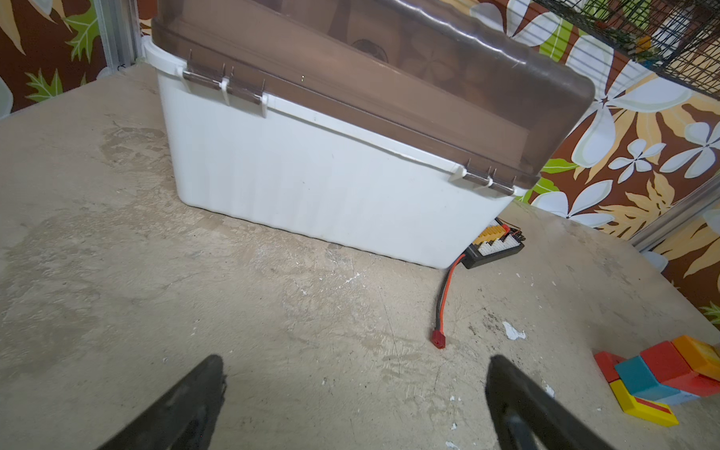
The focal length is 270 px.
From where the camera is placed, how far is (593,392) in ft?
0.976

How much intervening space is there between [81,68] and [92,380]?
45.7 centimetres

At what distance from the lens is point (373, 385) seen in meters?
0.216

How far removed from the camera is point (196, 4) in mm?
161

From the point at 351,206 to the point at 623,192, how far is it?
2.408 feet

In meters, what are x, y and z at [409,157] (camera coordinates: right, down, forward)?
(0.040, -0.051, 0.217)

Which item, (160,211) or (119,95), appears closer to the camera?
(160,211)

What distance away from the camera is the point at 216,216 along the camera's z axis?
270 millimetres

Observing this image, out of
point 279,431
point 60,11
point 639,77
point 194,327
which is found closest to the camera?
point 279,431

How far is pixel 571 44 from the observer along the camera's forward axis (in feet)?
1.478

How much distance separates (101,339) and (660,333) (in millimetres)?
703

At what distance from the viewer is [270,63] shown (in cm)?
18.0

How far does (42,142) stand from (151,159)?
0.088 meters

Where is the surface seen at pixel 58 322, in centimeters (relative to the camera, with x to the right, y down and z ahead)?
(-19.3, 5.9, 16.8)

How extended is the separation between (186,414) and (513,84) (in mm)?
245

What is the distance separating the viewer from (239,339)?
20.2 centimetres

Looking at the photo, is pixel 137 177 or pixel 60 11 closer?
pixel 137 177

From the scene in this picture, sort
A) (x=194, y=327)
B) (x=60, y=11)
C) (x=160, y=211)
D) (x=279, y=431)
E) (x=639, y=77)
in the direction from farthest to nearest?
(x=639, y=77) → (x=60, y=11) → (x=160, y=211) → (x=194, y=327) → (x=279, y=431)

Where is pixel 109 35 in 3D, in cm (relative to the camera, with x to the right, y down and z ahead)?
(-39.2, -27.8, 40.4)

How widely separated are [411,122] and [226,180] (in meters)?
0.166

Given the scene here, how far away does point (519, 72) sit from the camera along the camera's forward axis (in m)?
0.188

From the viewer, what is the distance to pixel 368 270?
0.297 meters

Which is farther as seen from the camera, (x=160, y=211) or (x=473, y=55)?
(x=160, y=211)
